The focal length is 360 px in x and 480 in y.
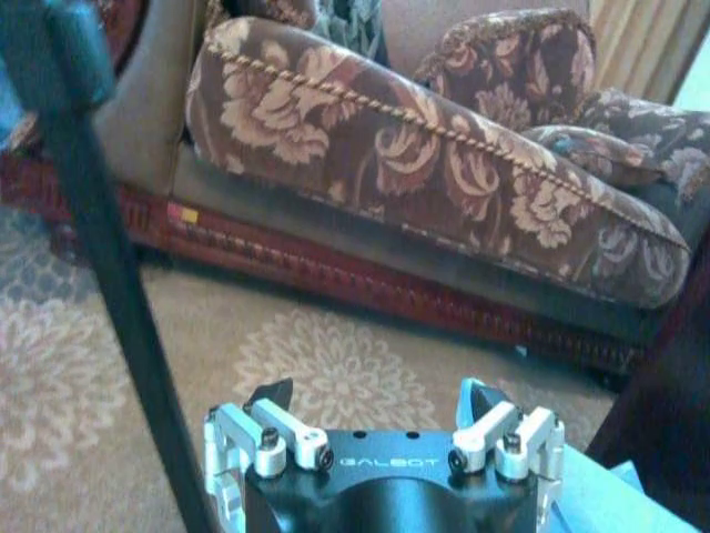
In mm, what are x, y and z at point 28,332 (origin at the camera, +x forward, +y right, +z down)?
(590, -544, 76)

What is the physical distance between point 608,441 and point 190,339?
2.698ft

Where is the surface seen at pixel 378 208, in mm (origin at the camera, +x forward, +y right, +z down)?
(728, 38, -94)

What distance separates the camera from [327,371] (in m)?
0.778

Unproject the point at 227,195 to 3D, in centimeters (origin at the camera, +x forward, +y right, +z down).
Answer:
(73.6, -26.9, -11.4)

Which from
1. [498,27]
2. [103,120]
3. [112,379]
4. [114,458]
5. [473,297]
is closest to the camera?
[114,458]

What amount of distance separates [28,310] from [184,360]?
0.864ft

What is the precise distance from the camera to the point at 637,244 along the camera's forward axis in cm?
92.4

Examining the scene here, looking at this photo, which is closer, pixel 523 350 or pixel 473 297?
pixel 473 297

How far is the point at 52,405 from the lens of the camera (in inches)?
20.46

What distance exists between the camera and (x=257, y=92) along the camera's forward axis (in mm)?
626

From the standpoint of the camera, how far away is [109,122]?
65.4 cm

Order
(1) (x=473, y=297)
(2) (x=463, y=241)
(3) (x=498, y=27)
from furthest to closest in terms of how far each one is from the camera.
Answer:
(3) (x=498, y=27), (1) (x=473, y=297), (2) (x=463, y=241)

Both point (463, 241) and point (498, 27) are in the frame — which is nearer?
point (463, 241)

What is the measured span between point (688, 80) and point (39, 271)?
10.622 ft

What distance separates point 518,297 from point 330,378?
0.551 meters

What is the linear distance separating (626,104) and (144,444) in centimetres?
172.6

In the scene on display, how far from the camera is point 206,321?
0.750 meters

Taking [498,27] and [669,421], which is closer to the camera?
[669,421]

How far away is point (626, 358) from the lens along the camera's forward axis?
1.160m

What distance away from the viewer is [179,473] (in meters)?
0.266

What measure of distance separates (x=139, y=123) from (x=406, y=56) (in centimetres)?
109.1

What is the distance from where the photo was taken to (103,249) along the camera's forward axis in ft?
0.674
